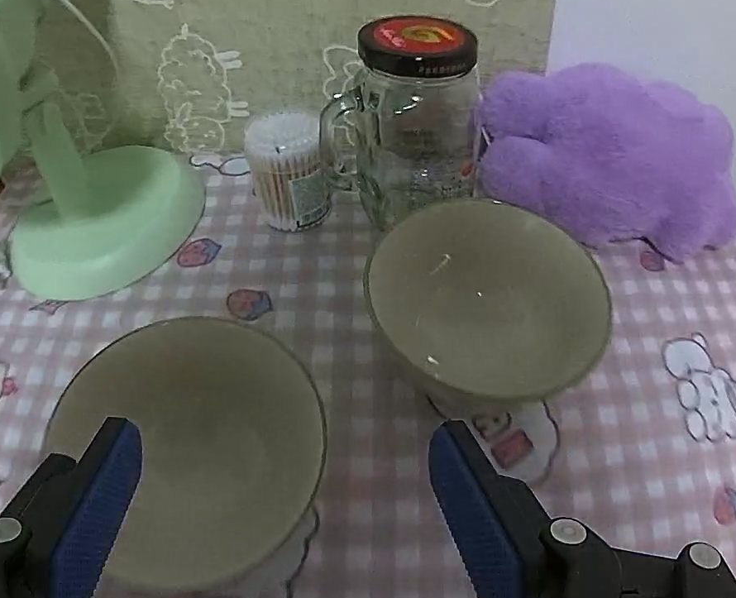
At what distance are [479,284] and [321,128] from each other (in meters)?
0.138

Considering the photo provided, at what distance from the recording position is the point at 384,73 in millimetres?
268

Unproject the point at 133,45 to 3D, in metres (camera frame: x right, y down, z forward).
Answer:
(-0.186, -0.213, 0.352)

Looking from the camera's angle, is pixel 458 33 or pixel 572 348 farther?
pixel 458 33

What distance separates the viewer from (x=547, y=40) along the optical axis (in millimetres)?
342

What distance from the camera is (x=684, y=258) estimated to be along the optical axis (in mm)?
343

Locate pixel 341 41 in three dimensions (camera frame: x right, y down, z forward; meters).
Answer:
(-0.014, -0.197, 0.357)

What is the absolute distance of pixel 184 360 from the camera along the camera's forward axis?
0.753 ft

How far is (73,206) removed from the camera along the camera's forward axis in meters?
0.343

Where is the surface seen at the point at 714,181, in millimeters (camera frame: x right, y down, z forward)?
(267, -86, 315)

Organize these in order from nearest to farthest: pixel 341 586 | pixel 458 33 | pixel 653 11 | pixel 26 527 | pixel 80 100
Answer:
1. pixel 26 527
2. pixel 341 586
3. pixel 458 33
4. pixel 653 11
5. pixel 80 100

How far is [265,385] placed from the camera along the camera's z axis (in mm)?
225

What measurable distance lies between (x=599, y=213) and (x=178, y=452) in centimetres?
30.8

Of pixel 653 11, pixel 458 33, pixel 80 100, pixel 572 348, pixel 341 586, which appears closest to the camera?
pixel 341 586

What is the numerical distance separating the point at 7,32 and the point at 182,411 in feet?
0.807

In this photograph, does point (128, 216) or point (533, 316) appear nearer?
point (533, 316)

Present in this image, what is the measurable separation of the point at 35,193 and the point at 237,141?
0.632ft

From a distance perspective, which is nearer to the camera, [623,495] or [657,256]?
[623,495]

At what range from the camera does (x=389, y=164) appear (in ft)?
1.027

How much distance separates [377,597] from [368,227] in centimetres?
25.0

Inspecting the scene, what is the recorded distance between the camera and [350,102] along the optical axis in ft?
0.982

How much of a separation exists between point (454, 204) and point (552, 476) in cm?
16.0

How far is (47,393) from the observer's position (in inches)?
10.98
